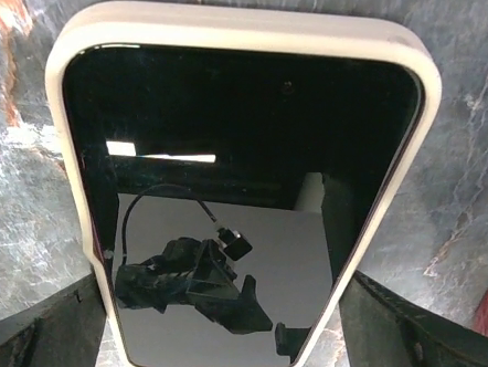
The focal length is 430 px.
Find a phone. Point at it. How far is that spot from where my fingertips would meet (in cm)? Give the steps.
Where the fingertips would meet: pixel (221, 281), depth: about 14.9 cm
Phone: pixel (240, 143), depth: about 9.3 cm
Ahead = object depth - fingertip depth = 9.3 - 14.9 = -5.6 cm
Right of the fingertips: about 0.5 cm
Down from the fingertips: about -3.7 cm
Total distance = sqrt(ahead^2 + right^2 + down^2) = sqrt((-5.6)^2 + 0.5^2 + (-3.7)^2) = 6.7 cm
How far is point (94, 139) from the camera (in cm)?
9.1
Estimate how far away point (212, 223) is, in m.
0.112
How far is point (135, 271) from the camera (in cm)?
12.7
